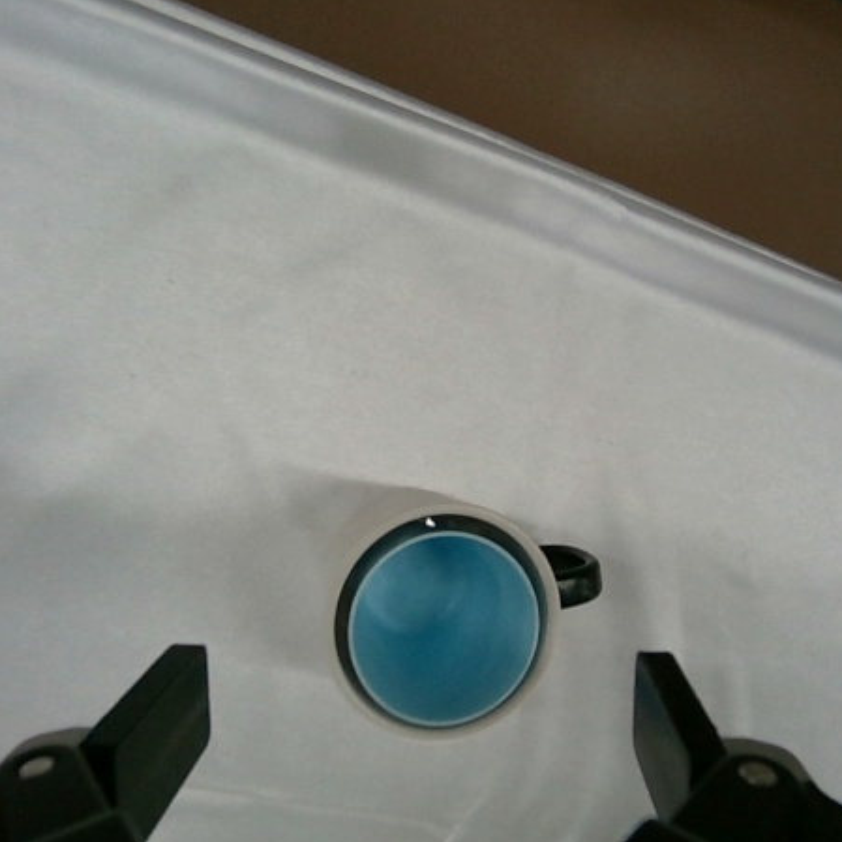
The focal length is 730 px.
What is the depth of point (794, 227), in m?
0.409
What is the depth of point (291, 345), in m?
0.351
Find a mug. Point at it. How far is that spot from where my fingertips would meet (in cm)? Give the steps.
Where the fingertips would meet: pixel (423, 684), depth ≈ 16.4 cm
Mug: pixel (452, 599), depth ≈ 35.1 cm
Forward = object depth - fingertip depth = 35.1 - 16.4 = 18.7 cm
Right of the fingertips ≈ 0.2 cm
Down from the fingertips ≈ 2.9 cm
Distance = sqrt(forward^2 + right^2 + down^2) = sqrt(18.7^2 + 0.2^2 + 2.9^2) = 18.9 cm
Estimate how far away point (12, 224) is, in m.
0.323
